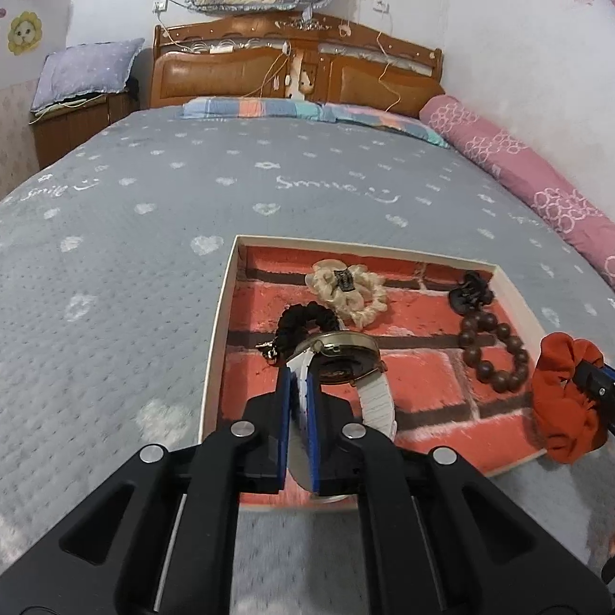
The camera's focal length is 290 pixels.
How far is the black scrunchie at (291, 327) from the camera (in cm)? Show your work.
Actual span ≈ 5.3 cm
Opposite edges: (274, 339), (330, 309)
Apparent span = sqrt((330 - 274)^2 + (339 - 309)^2) = 64 px
Depth = focal length * actual span / apparent span = 290 * 5.3 / 64 = 24.0 cm
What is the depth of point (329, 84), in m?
1.315
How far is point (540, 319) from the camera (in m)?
0.303
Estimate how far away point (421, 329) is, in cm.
26.5
